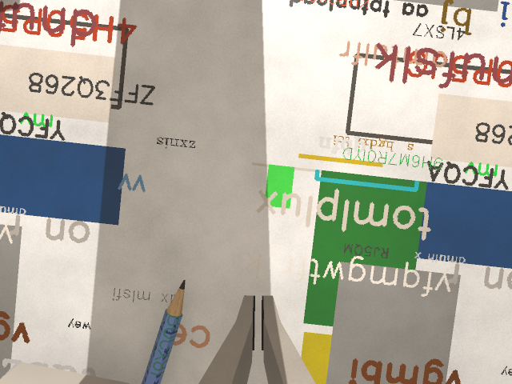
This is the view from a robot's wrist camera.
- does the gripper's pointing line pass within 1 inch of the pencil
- Nope.
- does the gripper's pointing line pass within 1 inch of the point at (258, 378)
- Nope.
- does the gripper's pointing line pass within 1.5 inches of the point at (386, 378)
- Nope.
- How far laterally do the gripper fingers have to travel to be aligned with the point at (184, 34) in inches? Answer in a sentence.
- Compared with the fingertips, the point at (184, 34) sits off to the side by 1.6 inches left.
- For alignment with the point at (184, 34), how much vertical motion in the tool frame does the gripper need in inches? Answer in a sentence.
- To line the gripper up with the point at (184, 34) in its own frame, it must move 5.6 inches up.
